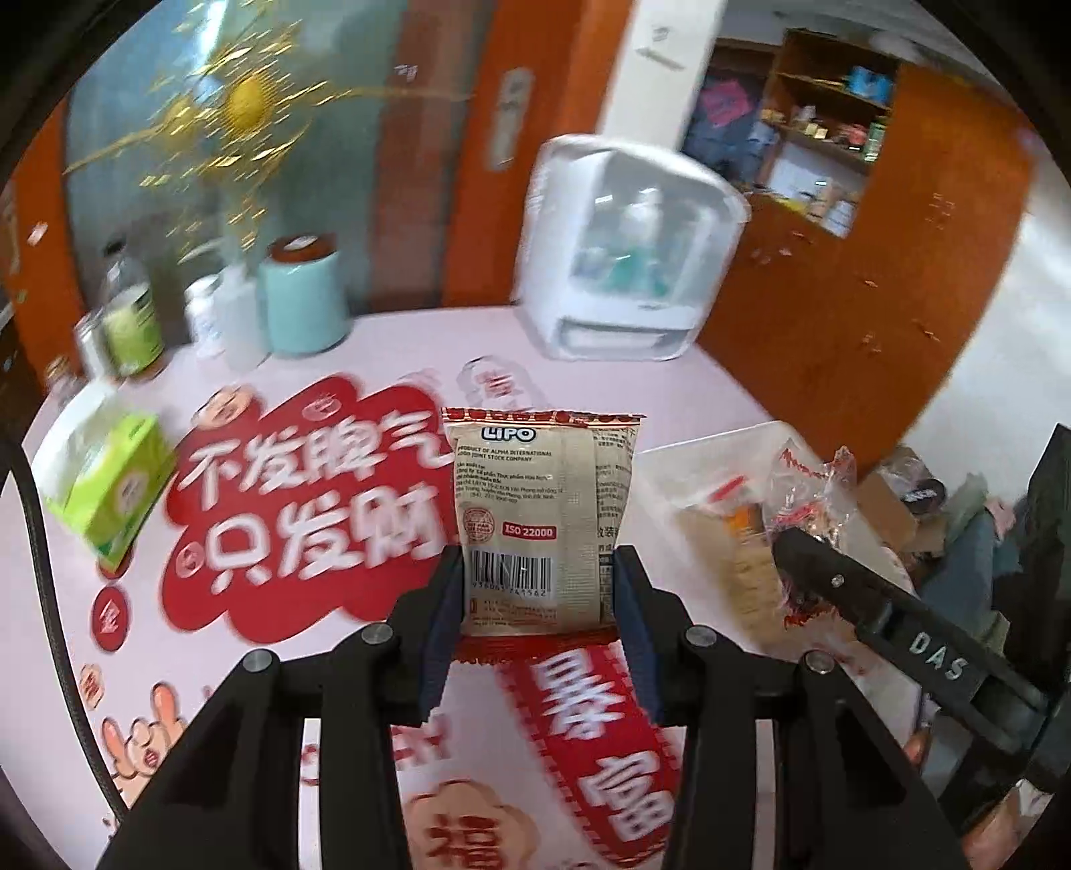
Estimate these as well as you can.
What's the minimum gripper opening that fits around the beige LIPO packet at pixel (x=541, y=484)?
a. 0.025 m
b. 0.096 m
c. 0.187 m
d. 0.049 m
d. 0.049 m
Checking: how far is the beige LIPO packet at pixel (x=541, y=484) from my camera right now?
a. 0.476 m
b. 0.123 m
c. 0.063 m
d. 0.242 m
b. 0.123 m
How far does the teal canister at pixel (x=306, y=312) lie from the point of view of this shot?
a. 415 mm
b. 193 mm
a. 415 mm
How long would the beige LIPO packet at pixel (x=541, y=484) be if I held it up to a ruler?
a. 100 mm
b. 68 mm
b. 68 mm
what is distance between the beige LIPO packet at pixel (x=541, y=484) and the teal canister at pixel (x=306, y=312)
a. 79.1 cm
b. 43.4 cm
b. 43.4 cm
